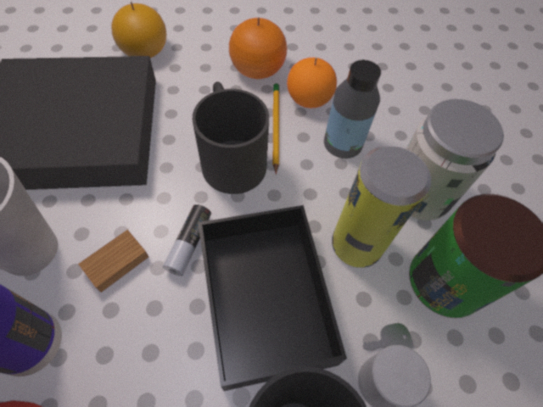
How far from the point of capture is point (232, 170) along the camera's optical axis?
40.2 centimetres

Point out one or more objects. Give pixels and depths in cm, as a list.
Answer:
- box (77, 120): 43.1 cm
- key (391, 337): 36.9 cm
- mug (232, 127): 45.2 cm
- pencil (276, 129): 47.8 cm

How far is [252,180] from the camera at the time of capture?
1.406 ft

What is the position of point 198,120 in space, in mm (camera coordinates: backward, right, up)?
(-404, -72, 82)

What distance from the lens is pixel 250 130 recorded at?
44.8cm

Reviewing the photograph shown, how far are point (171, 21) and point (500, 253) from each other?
0.509 metres

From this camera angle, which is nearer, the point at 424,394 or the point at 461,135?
the point at 424,394

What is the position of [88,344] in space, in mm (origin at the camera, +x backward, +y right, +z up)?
(-359, -161, -124)

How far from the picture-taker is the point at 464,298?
0.335m

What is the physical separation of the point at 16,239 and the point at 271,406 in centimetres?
24.2

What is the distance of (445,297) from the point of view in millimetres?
350

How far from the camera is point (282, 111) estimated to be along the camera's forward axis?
0.502 meters

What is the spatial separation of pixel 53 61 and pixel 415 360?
1.603ft

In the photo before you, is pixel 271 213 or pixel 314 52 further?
pixel 314 52

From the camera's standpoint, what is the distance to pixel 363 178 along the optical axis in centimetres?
30.0

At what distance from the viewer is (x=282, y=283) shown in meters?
0.391

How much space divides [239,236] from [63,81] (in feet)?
0.877

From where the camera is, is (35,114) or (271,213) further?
(35,114)
